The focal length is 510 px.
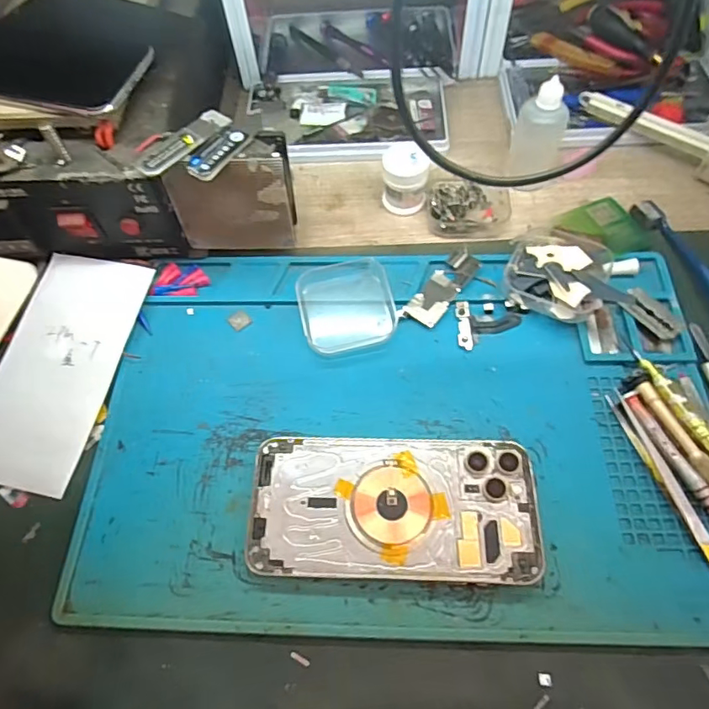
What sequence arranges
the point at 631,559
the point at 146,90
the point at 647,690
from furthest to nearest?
the point at 146,90
the point at 631,559
the point at 647,690

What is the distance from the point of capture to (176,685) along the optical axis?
0.256 m

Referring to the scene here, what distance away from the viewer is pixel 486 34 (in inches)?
17.52

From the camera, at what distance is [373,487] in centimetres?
29.3

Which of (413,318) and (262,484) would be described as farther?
(413,318)

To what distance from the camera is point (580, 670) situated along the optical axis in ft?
0.828

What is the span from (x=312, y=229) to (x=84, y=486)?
0.243 metres

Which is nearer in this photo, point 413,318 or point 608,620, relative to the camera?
point 608,620

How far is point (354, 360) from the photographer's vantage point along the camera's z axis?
0.341 metres

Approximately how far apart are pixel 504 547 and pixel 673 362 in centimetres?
16.8

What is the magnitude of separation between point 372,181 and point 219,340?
0.617 ft

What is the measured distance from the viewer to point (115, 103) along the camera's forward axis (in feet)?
1.019

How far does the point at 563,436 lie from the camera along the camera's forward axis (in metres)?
0.311

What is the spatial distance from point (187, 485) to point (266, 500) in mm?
52

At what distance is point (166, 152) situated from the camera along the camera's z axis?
0.311 m

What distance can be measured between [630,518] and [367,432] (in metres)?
0.156

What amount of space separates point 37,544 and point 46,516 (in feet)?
0.052

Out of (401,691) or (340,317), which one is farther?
(340,317)

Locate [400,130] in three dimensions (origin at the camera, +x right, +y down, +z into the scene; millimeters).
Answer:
(40, -194, 445)

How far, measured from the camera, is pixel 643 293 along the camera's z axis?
354 mm

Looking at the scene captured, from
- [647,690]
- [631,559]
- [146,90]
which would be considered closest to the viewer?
[647,690]

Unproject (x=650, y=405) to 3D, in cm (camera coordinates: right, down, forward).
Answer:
(17.7, 3.1, 30.8)

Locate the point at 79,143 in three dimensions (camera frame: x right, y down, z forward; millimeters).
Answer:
(-177, -136, 327)
